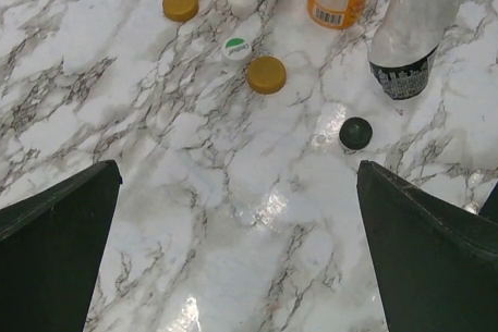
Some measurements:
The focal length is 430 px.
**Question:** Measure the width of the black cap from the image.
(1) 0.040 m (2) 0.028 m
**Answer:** 2

